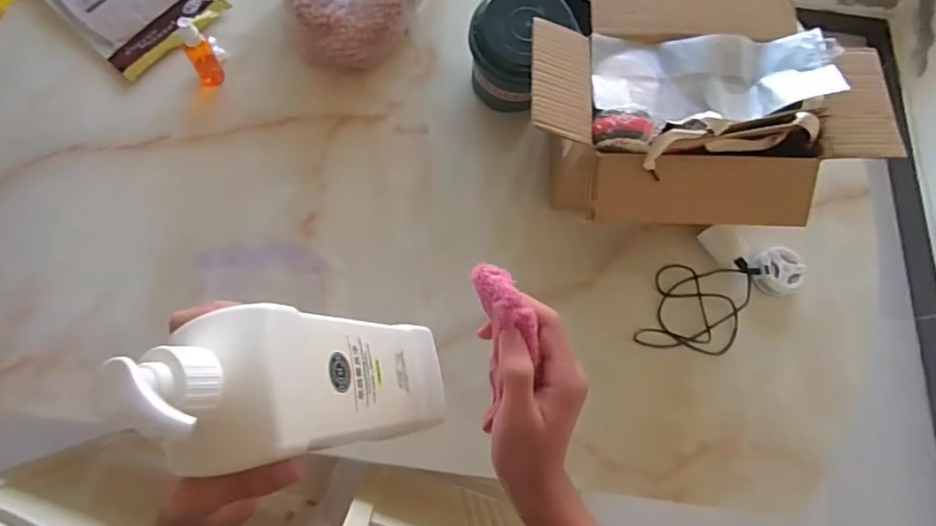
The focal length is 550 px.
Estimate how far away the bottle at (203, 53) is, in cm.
76.0
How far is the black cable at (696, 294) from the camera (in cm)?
72.7
